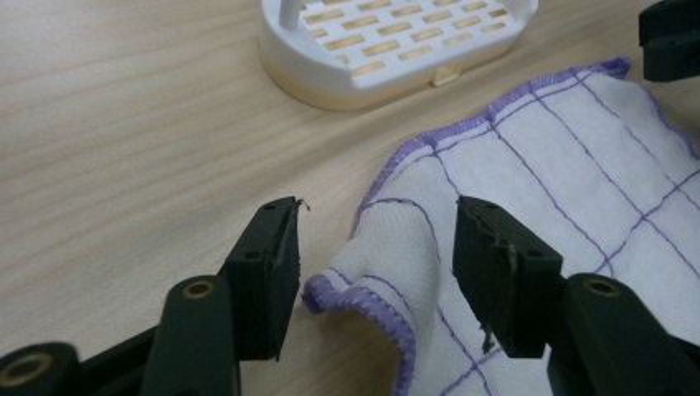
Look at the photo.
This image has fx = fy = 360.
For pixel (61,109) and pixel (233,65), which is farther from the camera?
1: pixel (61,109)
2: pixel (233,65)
2
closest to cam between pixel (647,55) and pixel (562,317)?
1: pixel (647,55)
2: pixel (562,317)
2
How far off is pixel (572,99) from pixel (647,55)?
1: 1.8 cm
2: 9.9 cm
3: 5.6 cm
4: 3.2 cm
3
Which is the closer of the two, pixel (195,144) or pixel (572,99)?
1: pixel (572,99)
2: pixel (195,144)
2
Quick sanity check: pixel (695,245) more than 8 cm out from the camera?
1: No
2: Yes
2
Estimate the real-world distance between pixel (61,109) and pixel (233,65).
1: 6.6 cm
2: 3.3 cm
1
